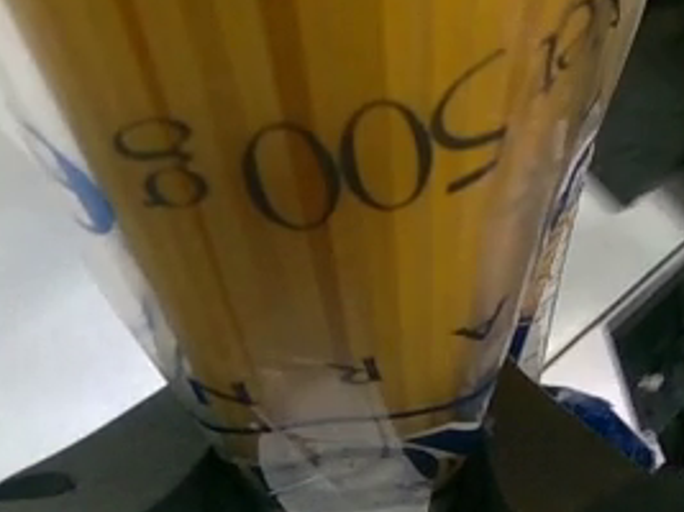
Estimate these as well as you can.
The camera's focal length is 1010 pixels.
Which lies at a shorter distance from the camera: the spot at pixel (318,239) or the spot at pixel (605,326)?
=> the spot at pixel (318,239)
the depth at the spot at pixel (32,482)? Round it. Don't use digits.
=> three inches
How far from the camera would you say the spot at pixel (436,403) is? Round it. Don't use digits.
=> three inches
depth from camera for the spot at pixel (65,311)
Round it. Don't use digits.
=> fifteen inches
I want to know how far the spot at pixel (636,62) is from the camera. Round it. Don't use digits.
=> seven inches
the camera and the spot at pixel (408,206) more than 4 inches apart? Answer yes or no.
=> no
